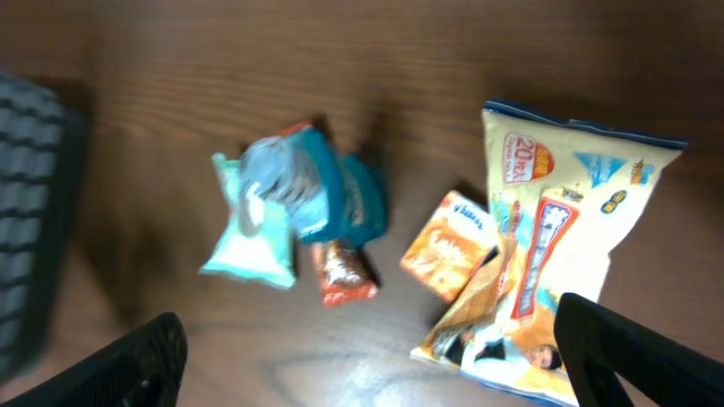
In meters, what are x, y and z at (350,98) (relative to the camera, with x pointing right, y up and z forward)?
(-0.008, 0.100, 0.354)

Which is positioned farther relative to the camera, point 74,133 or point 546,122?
point 74,133

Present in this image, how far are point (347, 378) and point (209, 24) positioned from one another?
15.81 inches

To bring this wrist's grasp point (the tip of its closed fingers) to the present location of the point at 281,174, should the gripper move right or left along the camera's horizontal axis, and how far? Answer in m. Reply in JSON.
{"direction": "left", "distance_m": 0.037}

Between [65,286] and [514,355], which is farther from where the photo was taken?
[65,286]

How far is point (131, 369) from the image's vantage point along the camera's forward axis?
0.235ft

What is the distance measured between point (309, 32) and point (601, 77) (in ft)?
0.89

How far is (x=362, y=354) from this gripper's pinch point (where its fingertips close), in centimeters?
24.9

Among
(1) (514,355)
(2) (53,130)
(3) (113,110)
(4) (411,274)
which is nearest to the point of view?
(1) (514,355)

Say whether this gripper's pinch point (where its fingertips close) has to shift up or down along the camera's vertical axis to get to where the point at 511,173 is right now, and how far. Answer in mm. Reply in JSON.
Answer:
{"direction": "up", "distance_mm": 54}

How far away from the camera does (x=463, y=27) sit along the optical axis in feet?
1.09

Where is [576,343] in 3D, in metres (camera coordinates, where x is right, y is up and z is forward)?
(0.050, -0.032, 0.083)

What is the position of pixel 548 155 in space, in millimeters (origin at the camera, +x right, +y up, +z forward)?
(128, 32, 247)

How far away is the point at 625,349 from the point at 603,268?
232 mm

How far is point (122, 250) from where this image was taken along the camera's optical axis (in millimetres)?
409

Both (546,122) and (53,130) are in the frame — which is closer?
(546,122)

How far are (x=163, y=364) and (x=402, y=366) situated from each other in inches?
10.40

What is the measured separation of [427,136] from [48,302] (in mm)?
461

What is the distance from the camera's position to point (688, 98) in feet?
0.91

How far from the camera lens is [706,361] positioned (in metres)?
0.06

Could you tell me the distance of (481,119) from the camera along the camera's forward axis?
318 mm

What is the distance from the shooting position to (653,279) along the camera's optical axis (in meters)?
0.27

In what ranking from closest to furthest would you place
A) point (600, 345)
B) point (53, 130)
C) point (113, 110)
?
point (600, 345) → point (53, 130) → point (113, 110)

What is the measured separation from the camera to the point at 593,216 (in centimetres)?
24.5

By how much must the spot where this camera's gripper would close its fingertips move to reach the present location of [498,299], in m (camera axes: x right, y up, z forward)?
(0.092, -0.029, 0.146)

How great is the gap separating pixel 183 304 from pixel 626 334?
0.39 m

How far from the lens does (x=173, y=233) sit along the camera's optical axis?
0.39 meters
